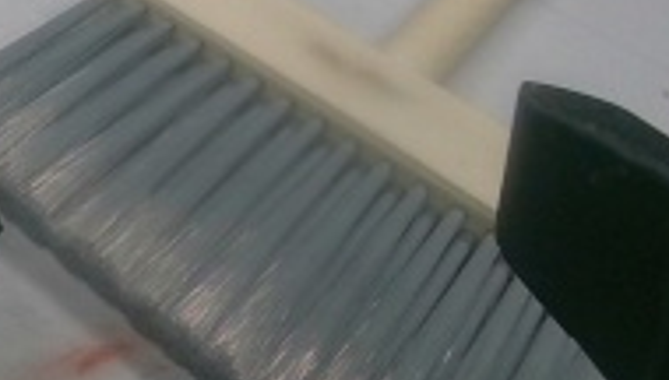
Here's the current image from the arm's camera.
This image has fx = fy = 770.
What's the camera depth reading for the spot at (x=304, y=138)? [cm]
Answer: 18.6
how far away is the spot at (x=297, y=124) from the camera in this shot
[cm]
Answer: 18.9
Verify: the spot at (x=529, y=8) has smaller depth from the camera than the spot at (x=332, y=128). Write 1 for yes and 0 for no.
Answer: 0
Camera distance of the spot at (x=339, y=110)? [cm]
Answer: 18.7
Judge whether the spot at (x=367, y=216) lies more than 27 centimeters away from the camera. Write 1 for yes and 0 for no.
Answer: 0
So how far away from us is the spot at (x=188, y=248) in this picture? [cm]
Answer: 15.7
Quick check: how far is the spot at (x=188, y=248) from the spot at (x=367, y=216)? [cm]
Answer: 4.3
